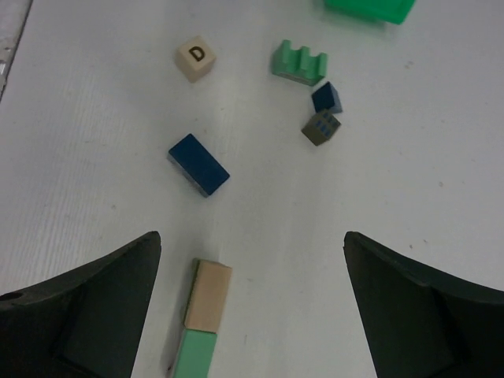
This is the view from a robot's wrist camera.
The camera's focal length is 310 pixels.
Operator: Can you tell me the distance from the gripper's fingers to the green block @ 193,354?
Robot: Approximately 17.6 cm.
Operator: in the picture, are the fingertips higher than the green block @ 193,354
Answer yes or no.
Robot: Yes.
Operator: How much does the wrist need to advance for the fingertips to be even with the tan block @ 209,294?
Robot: Looks like 2.5 cm.
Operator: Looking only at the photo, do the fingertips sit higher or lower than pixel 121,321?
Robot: The fingertips are higher in the photo.
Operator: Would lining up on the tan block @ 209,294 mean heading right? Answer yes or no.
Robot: No
